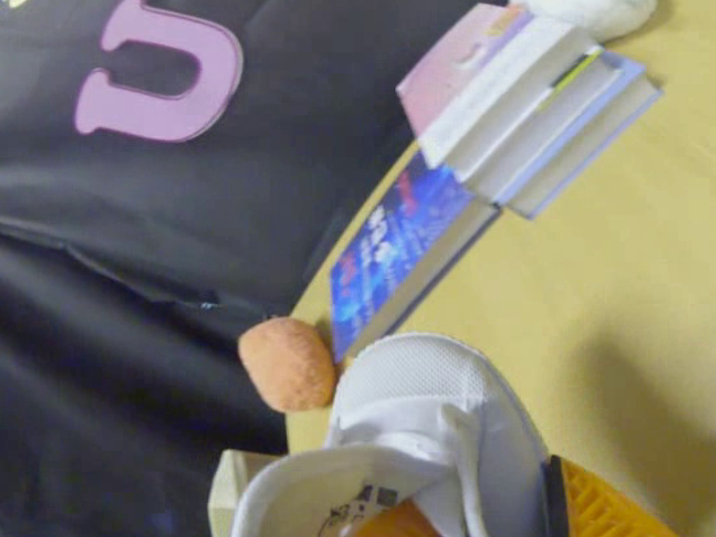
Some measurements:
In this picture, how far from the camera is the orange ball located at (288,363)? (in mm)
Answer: 539
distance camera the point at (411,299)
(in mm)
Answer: 441
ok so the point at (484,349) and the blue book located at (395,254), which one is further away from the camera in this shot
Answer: blue book located at (395,254)
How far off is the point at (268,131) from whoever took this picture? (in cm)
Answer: 72.9
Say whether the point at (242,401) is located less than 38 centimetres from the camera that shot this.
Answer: no
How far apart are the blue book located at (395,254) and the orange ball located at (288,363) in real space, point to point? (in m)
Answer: 0.221
